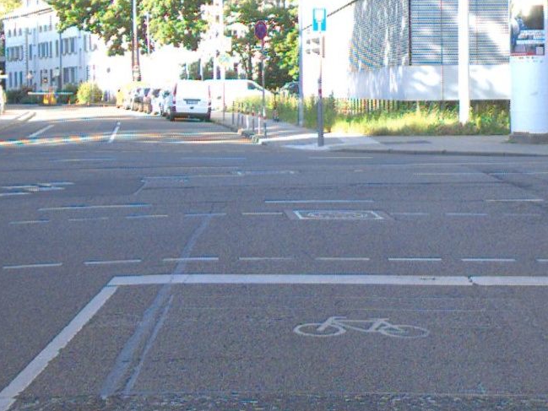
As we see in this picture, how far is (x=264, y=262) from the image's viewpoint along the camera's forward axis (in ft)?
40.8

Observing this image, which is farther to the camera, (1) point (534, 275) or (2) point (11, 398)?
(1) point (534, 275)

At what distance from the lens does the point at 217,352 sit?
8229mm

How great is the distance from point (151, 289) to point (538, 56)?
26.3 metres

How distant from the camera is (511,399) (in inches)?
281

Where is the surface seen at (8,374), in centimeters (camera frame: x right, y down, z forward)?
(-149, 90, 791)

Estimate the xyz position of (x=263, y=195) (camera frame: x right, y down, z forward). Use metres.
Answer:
(-0.14, -0.14, 19.25)

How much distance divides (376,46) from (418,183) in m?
34.4

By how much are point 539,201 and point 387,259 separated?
6.47 meters

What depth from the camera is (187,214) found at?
1686cm

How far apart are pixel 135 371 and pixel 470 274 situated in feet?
15.2

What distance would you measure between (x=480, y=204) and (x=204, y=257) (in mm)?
6155

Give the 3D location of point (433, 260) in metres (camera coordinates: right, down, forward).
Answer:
(1.49, 0.49, 12.75)

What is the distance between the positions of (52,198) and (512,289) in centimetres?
1044

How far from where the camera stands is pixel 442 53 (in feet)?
153

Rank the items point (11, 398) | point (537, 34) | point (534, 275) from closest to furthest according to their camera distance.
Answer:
point (11, 398) < point (534, 275) < point (537, 34)

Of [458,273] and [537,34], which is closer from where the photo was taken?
[458,273]

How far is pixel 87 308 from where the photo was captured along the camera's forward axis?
10.1 meters

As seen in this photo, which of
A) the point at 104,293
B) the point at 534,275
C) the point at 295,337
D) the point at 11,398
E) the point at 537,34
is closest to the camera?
the point at 11,398

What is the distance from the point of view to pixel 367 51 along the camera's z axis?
2299 inches

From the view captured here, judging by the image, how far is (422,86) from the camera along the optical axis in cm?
4660

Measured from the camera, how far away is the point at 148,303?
33.4 feet
